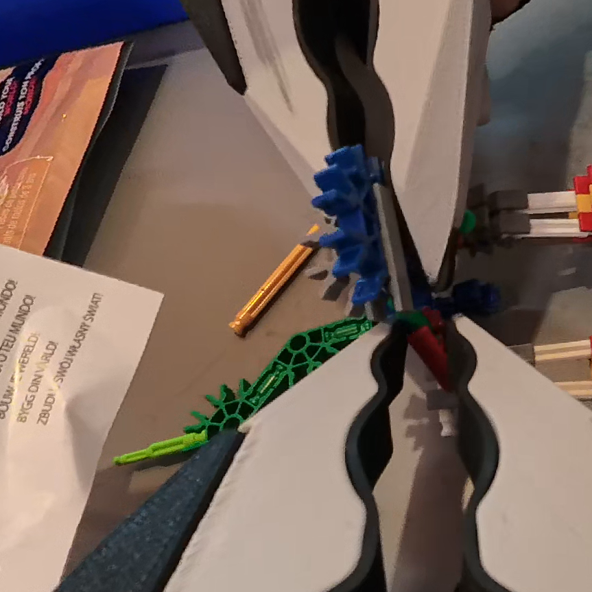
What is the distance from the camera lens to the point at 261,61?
0.498 ft

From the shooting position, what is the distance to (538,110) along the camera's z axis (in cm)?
22.9

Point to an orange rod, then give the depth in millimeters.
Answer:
(269, 285), 229 millimeters

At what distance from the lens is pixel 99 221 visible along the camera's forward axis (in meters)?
0.30

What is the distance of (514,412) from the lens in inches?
3.55

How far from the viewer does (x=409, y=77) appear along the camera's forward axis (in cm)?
12.7

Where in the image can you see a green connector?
(283,378)

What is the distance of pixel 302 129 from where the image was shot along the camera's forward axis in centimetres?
14.5

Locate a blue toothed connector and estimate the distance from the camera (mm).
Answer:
[348,221], 122 mm

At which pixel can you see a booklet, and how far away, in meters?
[5,143], 0.336 meters

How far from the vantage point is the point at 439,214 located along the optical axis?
130 mm
